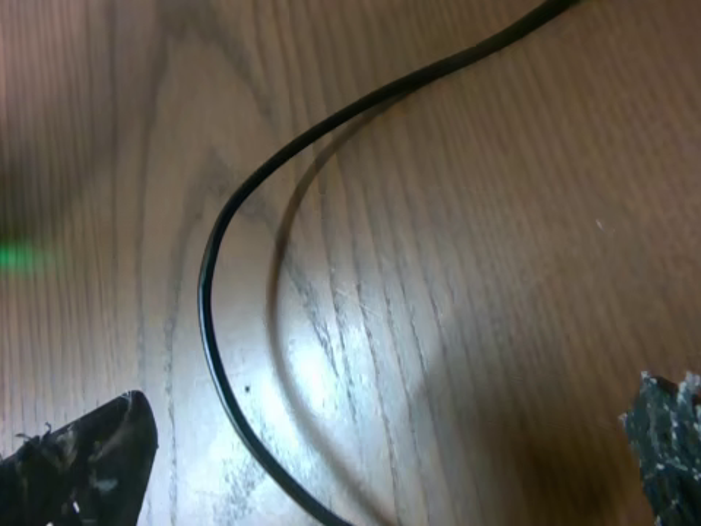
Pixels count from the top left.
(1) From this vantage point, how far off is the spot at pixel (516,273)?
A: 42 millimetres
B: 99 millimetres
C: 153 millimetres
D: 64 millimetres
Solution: C
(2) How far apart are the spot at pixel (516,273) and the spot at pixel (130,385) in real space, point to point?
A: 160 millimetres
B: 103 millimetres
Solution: A
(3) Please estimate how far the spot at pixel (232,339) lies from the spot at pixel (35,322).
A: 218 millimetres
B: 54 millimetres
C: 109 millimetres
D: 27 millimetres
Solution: C
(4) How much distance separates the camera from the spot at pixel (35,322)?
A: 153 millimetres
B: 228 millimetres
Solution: B
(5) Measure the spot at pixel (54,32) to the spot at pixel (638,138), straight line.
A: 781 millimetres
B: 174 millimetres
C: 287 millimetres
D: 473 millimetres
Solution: C
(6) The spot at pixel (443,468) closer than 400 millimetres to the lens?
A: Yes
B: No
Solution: A
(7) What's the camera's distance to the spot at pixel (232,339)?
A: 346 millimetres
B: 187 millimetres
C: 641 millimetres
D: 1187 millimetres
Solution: B
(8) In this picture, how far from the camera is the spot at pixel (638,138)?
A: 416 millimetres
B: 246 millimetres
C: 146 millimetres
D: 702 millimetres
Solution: C
